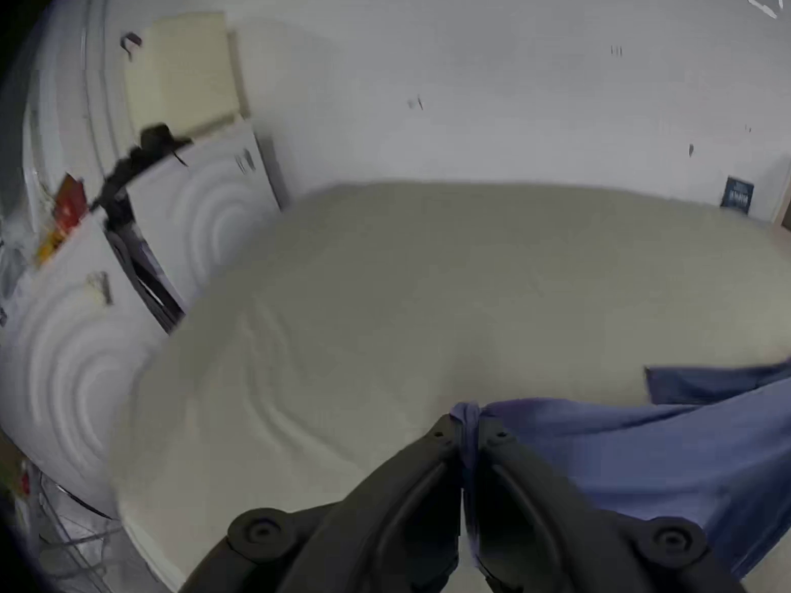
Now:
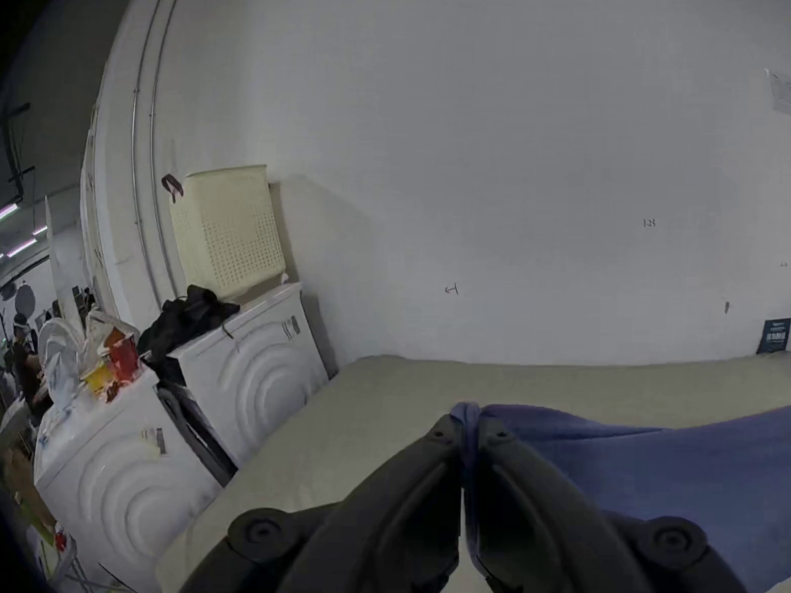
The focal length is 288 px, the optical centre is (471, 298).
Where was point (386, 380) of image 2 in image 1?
[345, 197]
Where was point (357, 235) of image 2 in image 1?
[317, 61]
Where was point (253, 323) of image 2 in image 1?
[206, 154]
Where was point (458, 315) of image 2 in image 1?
[421, 127]
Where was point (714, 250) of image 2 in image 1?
[679, 90]
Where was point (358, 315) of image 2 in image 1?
[315, 144]
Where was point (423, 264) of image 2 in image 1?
[387, 78]
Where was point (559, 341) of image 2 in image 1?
[525, 154]
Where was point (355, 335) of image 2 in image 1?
[311, 169]
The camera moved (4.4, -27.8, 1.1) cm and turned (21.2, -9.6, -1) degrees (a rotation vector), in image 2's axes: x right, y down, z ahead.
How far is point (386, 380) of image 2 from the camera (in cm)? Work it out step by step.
Match in image 1: (345, 197)
Lens distortion: too large to triangulate
Depth ≈ 93.7 cm
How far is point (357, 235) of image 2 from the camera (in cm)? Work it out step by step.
Match in image 1: (317, 61)
Lens distortion: too large to triangulate
Depth ≈ 98.1 cm
